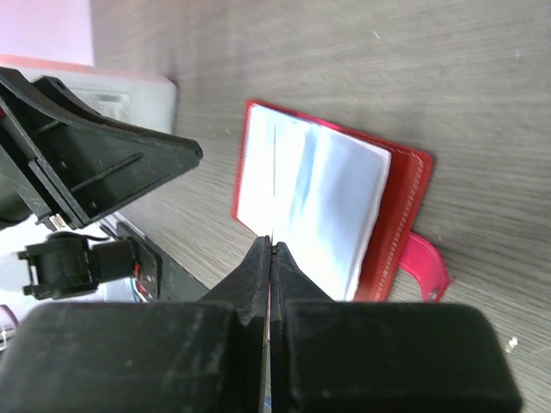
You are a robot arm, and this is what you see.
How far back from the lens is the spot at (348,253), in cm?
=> Roughly 18.4 cm.
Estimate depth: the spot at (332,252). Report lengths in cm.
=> It's roughly 19.9 cm from the lens.
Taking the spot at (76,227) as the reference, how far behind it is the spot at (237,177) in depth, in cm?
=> Depth difference is 7.1 cm.
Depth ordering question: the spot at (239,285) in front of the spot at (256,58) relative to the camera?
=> yes
